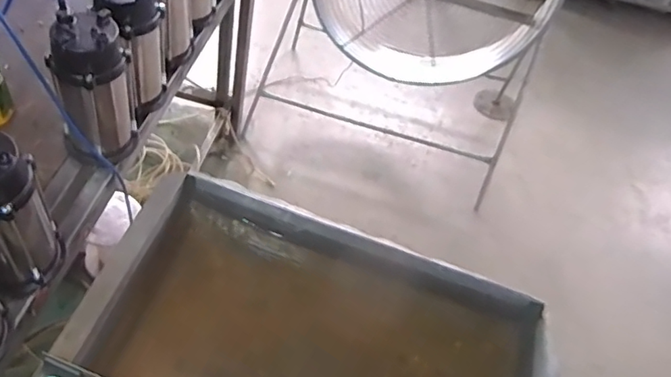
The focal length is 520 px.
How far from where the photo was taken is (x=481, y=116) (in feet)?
8.116

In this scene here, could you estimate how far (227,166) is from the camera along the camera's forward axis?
199.8 centimetres

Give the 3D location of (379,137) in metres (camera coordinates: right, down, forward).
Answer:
(0.161, -0.203, 2.229)

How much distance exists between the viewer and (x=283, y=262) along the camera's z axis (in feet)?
3.331

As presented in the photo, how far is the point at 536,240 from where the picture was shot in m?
2.148

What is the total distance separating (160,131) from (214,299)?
1261 millimetres

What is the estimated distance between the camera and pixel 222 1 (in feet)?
4.343

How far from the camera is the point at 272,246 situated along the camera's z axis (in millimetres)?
1017

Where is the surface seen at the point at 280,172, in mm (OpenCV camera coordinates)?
(-228, -59, 2040)

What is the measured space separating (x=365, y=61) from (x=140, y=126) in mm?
1249

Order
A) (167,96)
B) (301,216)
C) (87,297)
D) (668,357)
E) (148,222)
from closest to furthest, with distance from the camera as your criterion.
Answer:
(87,297) → (148,222) → (301,216) → (167,96) → (668,357)

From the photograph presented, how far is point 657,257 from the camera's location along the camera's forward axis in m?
2.122

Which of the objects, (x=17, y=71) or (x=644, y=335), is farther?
(x=644, y=335)

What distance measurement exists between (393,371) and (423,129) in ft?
4.837

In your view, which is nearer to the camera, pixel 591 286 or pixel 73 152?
pixel 73 152

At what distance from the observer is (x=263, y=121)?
2206 millimetres

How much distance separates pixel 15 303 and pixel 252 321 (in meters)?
0.435

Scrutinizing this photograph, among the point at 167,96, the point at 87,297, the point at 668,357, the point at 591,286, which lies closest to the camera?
the point at 87,297

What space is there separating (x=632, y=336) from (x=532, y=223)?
1.629 feet

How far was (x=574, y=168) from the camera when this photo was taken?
2.398 m

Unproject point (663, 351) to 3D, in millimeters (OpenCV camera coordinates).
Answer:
(1031, 534, 1884)

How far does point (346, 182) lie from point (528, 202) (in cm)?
72.3

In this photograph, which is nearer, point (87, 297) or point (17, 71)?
point (87, 297)
